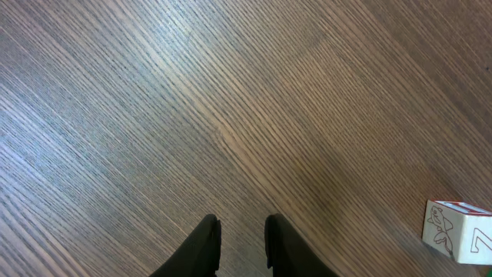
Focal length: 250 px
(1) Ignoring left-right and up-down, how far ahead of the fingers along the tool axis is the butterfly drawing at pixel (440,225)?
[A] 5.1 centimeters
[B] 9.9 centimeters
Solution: [A]
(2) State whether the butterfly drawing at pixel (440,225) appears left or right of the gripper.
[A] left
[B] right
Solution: [B]
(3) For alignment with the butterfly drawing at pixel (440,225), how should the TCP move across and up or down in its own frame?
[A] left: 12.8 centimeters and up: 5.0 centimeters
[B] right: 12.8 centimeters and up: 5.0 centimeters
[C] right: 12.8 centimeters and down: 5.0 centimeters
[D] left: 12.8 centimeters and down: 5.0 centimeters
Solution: [C]
